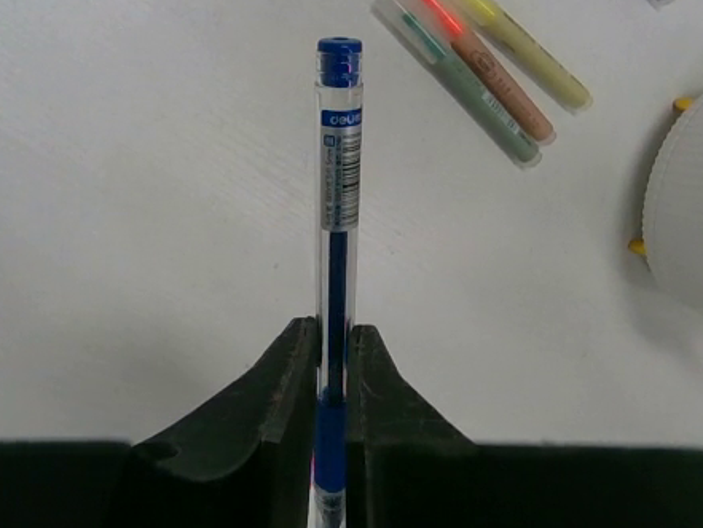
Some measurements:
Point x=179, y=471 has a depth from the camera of 0.06 meters.
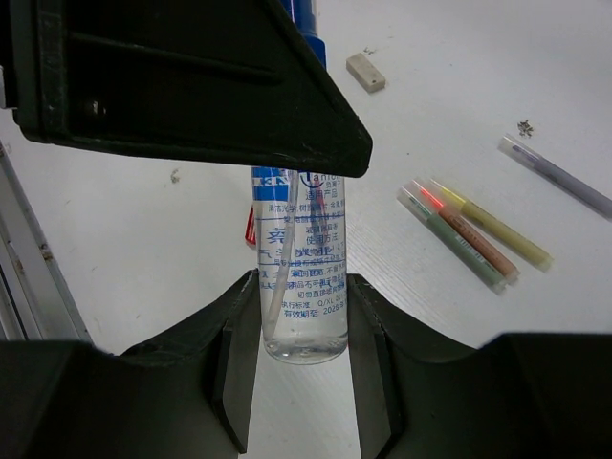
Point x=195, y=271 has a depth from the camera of 0.34 meters.
